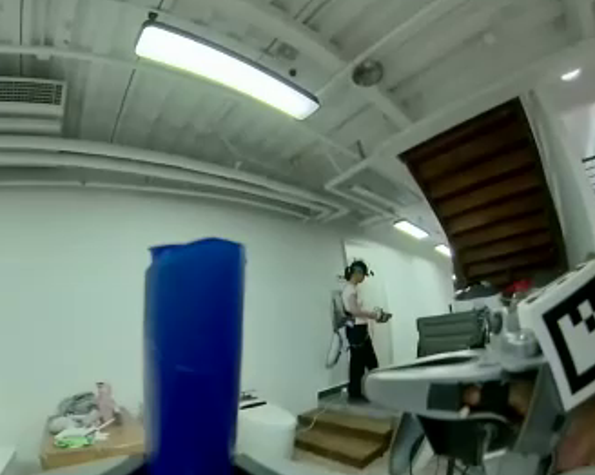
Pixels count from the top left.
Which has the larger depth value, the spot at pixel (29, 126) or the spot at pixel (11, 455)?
The spot at pixel (29, 126)
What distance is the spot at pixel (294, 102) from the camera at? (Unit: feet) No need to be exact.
Approx. 6 feet
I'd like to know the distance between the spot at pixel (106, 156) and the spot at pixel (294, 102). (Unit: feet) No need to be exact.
Approx. 4 feet
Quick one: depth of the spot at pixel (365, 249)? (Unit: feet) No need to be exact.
Approx. 15 feet
